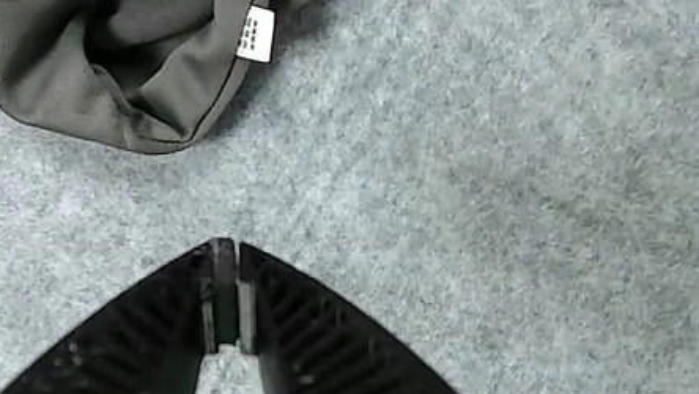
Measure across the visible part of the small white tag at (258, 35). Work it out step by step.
Real size ≈ 1.5 cm
Edges: (252, 60), (265, 10)
Apparent size = √((265 - 252)² + (60 - 10)²) = 52 px
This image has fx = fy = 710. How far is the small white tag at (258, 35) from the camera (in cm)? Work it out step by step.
Distance from the camera = focal length · real size / apparent size = 710 · 1.5 / 52 = 20.5 cm
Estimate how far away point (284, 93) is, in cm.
23.6
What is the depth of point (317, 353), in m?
0.102
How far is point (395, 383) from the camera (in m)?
0.094
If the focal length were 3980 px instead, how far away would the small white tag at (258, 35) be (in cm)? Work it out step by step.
Distance from the camera = focal length · real size / apparent size = 3980 · 1.5 / 52 = 114.8 cm
